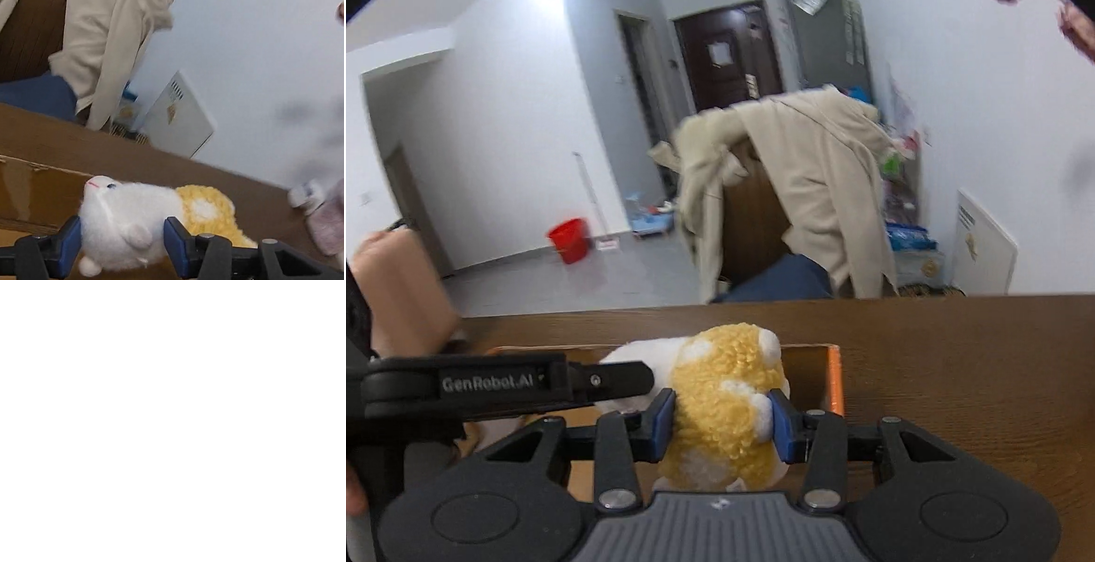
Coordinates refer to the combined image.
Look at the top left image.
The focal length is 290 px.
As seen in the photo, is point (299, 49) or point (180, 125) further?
point (180, 125)

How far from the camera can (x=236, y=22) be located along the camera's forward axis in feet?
3.54

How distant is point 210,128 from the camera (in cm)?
105.4

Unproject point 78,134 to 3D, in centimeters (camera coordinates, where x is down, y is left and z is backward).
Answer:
(-0.7, 11.1, -33.1)

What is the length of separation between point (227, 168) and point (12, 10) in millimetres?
798

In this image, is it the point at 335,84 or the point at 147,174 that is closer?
the point at 147,174

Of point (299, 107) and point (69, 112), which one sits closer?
point (69, 112)

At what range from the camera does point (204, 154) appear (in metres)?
1.05

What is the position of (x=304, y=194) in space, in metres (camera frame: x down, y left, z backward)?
(0.110, -0.285, -0.560)

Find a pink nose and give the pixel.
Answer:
(93, 184)

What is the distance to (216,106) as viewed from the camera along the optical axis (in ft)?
3.50

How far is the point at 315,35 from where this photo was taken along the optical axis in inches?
30.25

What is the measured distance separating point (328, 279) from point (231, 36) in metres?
1.14

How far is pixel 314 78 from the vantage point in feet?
2.46

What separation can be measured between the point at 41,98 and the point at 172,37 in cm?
98.9

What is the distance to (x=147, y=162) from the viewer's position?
14.70 inches

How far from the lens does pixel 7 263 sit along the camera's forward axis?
8.3cm

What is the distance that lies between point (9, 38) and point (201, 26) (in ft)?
2.90
